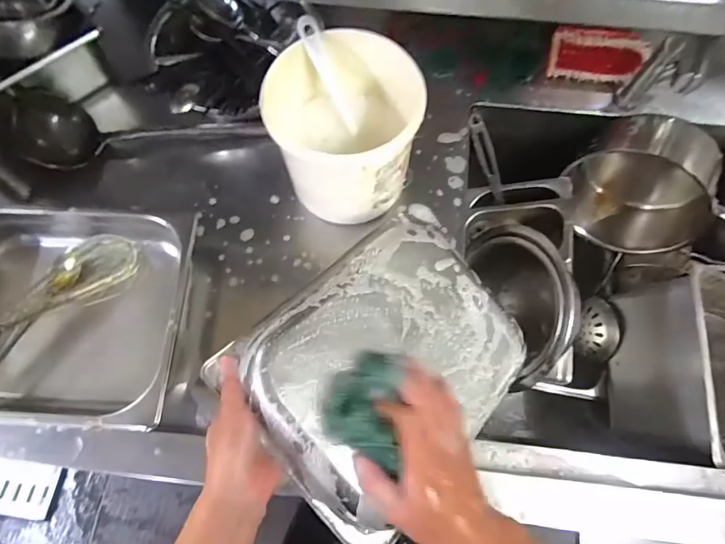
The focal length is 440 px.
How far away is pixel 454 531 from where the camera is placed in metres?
0.35

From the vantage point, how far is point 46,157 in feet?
2.05

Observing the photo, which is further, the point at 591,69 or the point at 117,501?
the point at 117,501

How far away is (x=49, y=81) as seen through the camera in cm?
64.8

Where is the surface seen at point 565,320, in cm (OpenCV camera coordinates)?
(24.1, 5.7, 51.9)

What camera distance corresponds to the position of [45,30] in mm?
597

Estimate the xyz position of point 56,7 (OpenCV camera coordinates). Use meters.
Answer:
(-0.419, -0.361, 0.597)

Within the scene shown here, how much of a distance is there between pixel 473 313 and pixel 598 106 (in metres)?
0.45

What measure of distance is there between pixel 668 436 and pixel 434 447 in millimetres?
474

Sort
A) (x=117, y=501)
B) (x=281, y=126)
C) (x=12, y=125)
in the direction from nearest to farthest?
(x=281, y=126)
(x=12, y=125)
(x=117, y=501)

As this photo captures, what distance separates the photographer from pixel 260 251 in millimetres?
615

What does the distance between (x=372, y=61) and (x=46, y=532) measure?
59.11 inches

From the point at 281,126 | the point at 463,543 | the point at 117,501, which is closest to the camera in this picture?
the point at 463,543

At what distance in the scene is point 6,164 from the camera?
600 mm

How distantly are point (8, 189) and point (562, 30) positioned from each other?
2.736 ft

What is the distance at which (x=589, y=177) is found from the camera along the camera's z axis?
78.0 cm

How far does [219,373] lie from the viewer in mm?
447

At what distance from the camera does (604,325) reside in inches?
26.95

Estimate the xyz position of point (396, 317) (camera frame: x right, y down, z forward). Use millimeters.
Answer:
(36, 49, 468)

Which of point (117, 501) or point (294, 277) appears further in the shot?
point (117, 501)

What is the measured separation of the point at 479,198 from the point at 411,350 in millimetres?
397

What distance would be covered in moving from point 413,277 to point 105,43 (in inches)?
33.89

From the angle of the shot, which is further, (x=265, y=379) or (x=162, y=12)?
(x=162, y=12)
